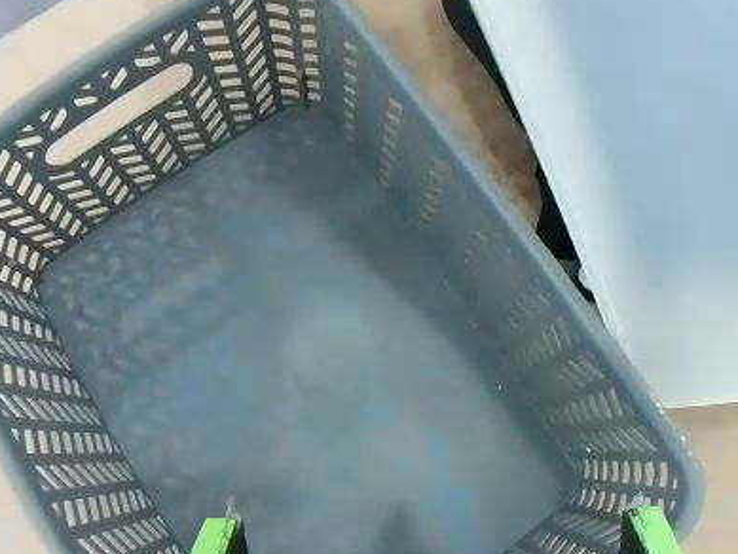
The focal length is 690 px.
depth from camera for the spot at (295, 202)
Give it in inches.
15.4 inches
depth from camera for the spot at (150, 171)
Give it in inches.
14.8 inches
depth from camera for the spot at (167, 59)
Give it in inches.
12.1 inches
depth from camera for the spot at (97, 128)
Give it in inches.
15.9 inches
